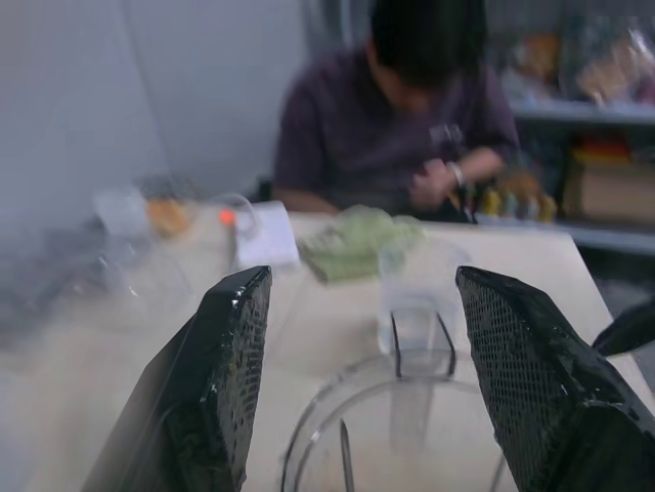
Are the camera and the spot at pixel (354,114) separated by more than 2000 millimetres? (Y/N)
N.
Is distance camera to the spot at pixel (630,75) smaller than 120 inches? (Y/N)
Y.
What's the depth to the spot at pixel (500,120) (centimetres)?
91.7 centimetres.
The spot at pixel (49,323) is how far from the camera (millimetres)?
456 millimetres.
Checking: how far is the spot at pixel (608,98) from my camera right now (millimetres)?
I'd say 1242 millimetres.
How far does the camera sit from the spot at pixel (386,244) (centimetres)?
The camera is 60.3 centimetres from the spot at pixel (386,244).
